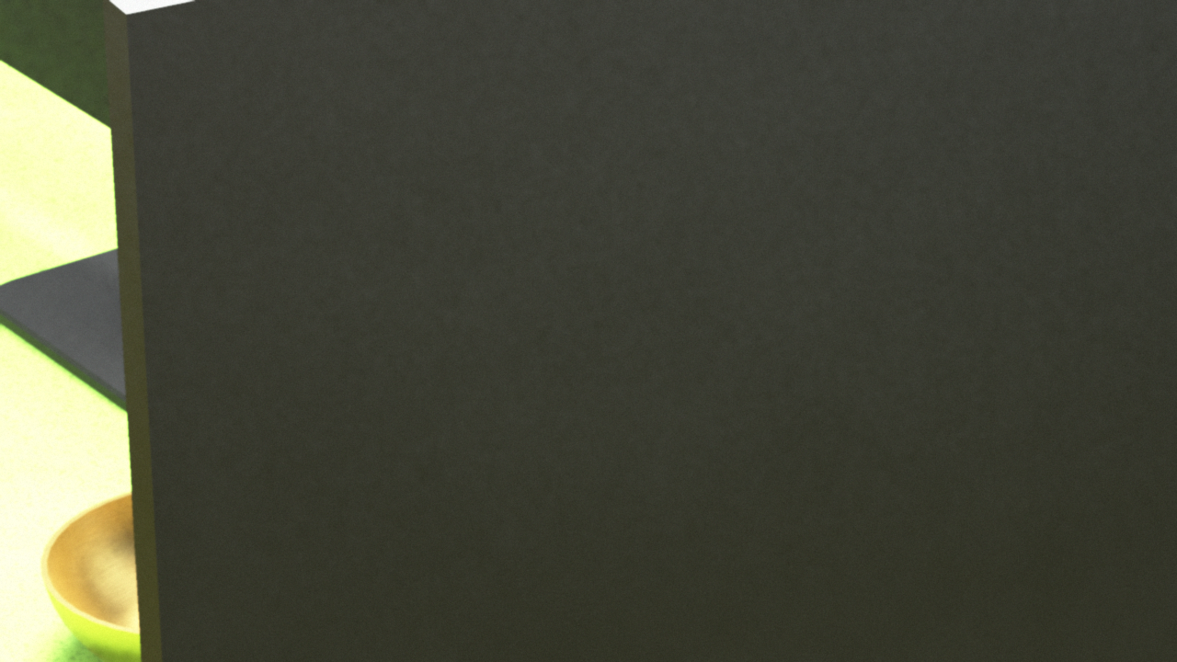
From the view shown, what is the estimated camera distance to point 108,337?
2388 mm

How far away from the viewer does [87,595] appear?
2114 mm

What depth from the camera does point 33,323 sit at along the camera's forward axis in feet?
7.890

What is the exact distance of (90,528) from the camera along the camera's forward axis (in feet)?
6.977

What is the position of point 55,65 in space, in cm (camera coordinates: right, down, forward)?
(-29.9, -14.9, 246.2)

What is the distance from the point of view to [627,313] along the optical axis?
160.7 centimetres

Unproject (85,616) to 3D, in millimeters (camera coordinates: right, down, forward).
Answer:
(-233, 133, 2035)

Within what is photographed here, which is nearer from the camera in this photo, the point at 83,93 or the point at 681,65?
the point at 681,65

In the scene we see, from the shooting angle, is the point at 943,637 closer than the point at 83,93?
Yes

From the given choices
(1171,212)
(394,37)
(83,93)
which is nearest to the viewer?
(394,37)

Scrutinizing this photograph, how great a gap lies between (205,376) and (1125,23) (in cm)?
39.1

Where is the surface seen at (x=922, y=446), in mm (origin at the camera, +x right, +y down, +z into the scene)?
(130, 45, 1704)

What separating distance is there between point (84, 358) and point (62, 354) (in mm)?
14

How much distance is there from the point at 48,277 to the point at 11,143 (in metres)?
0.211

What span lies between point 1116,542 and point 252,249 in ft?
1.430

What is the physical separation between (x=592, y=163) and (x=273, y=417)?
0.482ft

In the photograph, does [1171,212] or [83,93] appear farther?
[83,93]

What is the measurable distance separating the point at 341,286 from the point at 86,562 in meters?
0.615

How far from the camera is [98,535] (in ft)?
6.989

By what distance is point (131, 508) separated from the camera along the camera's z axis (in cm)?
214.2

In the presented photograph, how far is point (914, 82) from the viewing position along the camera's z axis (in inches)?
64.21

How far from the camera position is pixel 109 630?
202.7cm

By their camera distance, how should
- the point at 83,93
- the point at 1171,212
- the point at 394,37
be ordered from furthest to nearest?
the point at 83,93 > the point at 1171,212 > the point at 394,37
